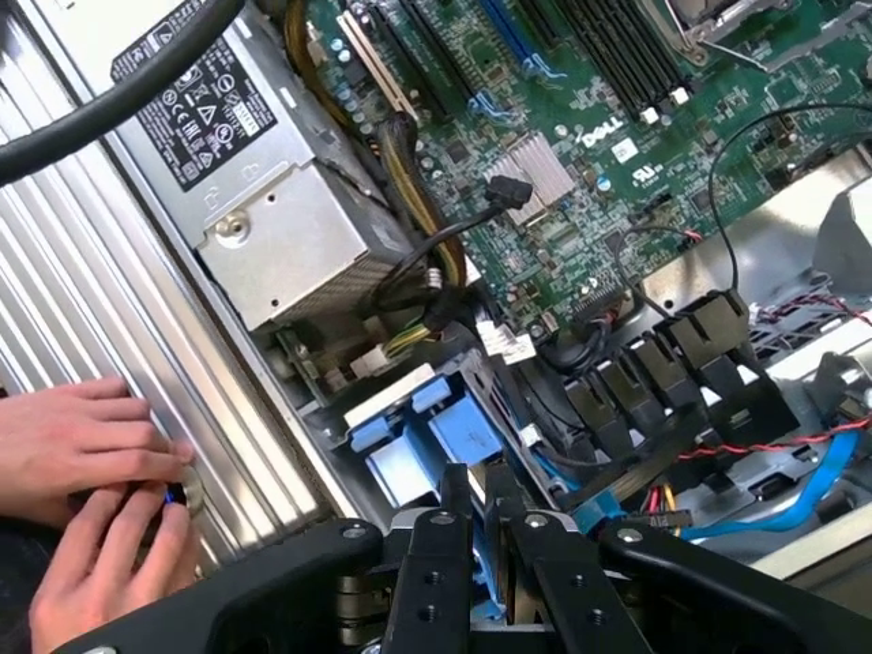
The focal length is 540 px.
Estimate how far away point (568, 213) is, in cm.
34.9
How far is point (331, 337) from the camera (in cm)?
27.8
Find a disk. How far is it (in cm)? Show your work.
Position in the image: (470, 444)
Opposite edges: (443, 447), (487, 418)
Apparent span = √((487 - 443)² + (447 - 418)²) = 53 px
True span ≈ 2.2 cm
Depth = focal length · true span / apparent span = 540 · 2.2 / 53 = 22.4 cm
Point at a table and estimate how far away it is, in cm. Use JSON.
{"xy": [82, 273], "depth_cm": 42.1}
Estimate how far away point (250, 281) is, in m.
0.224
